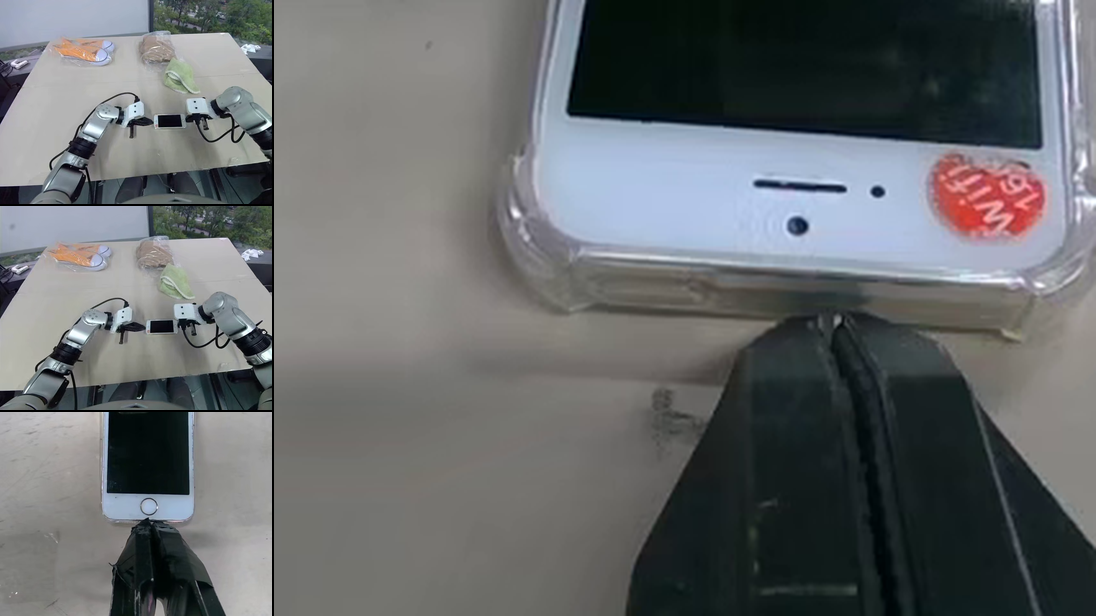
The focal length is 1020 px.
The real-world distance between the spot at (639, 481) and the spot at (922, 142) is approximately 4.5 centimetres.
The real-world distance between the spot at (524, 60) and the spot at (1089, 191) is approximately 6.5 centimetres.
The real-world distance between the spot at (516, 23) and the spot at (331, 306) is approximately 4.1 centimetres.
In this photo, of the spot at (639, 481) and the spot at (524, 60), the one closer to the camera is the spot at (639, 481).
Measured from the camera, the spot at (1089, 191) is 10.3 centimetres away.
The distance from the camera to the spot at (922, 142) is 10.5 centimetres.
